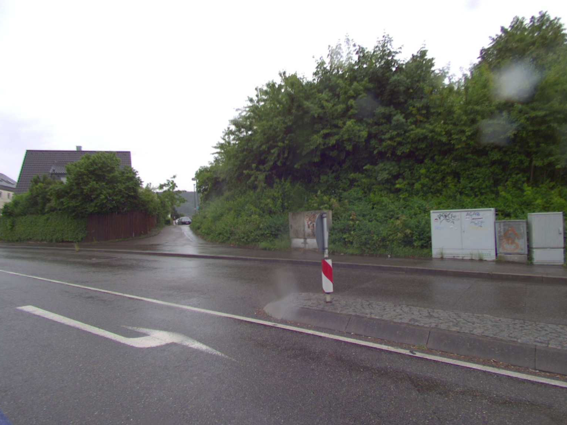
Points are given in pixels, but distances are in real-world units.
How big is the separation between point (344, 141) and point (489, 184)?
19.0 feet

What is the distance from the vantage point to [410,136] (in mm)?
15299

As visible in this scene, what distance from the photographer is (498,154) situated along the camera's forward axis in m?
13.9

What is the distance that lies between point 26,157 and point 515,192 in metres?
42.4

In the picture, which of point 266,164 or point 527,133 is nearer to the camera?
point 527,133

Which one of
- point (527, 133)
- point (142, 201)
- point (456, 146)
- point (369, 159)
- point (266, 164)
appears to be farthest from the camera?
point (142, 201)

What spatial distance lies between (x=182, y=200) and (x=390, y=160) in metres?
36.4

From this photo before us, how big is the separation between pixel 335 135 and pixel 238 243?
6574 millimetres

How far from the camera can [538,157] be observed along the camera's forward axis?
44.7ft

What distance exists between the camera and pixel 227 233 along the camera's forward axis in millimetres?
18474

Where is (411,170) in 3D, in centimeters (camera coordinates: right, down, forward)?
(542, -172, 1590)

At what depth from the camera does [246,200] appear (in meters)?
19.5

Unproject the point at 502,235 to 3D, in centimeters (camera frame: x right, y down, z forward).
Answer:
(649, 65, 1119)

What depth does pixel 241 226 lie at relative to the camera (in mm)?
18179

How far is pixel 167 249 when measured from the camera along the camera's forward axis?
16.9 meters

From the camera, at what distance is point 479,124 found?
45.7ft

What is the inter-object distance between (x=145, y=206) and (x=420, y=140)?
17.5m

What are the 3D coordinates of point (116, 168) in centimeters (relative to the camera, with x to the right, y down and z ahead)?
(-1061, -274, 2303)

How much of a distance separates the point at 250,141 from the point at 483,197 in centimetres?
1164

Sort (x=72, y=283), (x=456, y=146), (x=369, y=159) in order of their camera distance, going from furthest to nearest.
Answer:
1. (x=369, y=159)
2. (x=456, y=146)
3. (x=72, y=283)

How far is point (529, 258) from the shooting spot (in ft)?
35.7

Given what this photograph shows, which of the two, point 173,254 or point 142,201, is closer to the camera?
point 173,254
